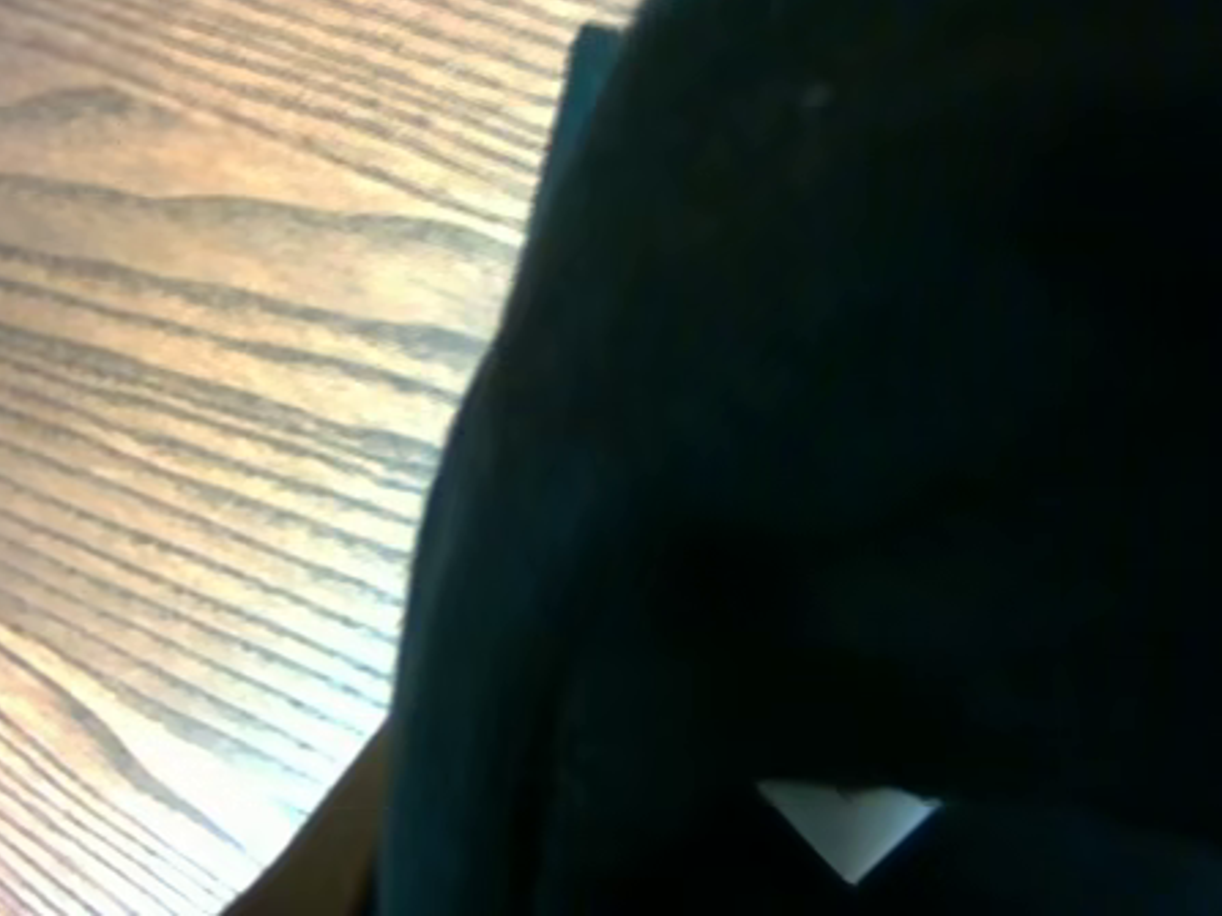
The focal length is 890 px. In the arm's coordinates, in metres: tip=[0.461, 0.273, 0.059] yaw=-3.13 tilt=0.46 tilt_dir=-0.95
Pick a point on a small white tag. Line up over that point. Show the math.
Small white tag: at (851, 824)
Going straight down, the gripper lands at: (601, 601)
Gap right in the picture ≈ 0.041 m
Gap up in the picture ≈ -0.028 m
Picture right, in the arm's axes = (cos(yaw), sin(yaw)) = (cos(-3.13), sin(-3.13)) = (-1.000, -0.012)
Picture up, in the arm's axes = (-sin(yaw), cos(yaw)) = (0.012, -1.000)
Move = gap right * picture right + gap up * picture up = 0.041 * (-1.000, -0.012) + (-0.028) * (0.012, -1.000) = (-0.041, 0.028) m
Goal = tip + move = (0.461, 0.273) + (-0.041, 0.028) = (0.420, 0.301) m
Distance to move = sqrt((-0.041)^2 + 0.028^2) = 0.050 m
Lined up before moving (within 0.02 m)? 0.050 >= 0.02, so no
